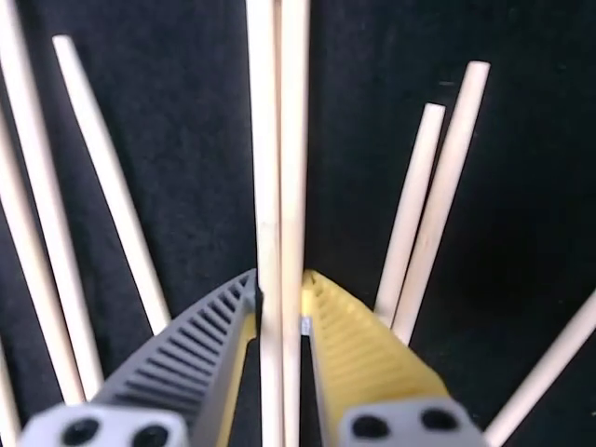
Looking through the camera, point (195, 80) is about 5 inches away.
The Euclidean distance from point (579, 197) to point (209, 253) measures 5 inches.
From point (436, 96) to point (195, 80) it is 3 inches.
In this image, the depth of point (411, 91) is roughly 5 inches.
